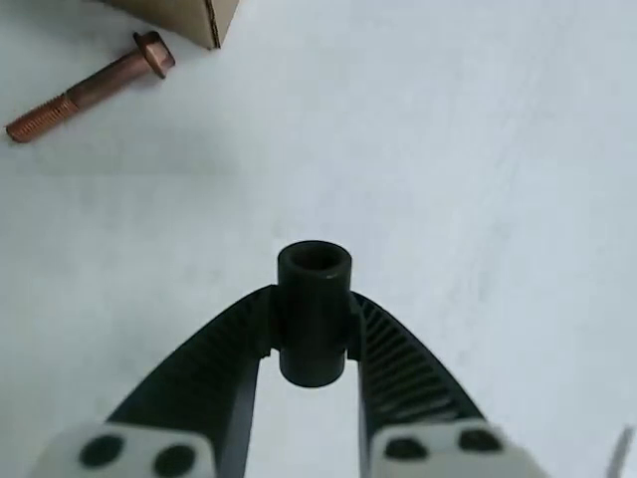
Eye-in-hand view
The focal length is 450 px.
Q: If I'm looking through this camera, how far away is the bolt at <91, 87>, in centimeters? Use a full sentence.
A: In this image, the depth of the bolt at <91, 87> is roughly 19.2 centimeters.
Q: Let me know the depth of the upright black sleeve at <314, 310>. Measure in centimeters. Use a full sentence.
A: Along the camera's viewing axis, the upright black sleeve at <314, 310> is 11.8 centimeters out.
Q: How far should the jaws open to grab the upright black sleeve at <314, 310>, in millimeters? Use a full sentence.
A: The upright black sleeve at <314, 310> has a width of 22 millimeters.
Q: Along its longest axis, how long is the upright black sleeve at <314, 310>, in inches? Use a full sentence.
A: The actual length of the upright black sleeve at <314, 310> is close to 1.7 inches.
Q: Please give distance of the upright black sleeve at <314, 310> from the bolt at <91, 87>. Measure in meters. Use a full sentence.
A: Between the upright black sleeve at <314, 310> and the bolt at <91, 87>, the distance is 0.148 meters.
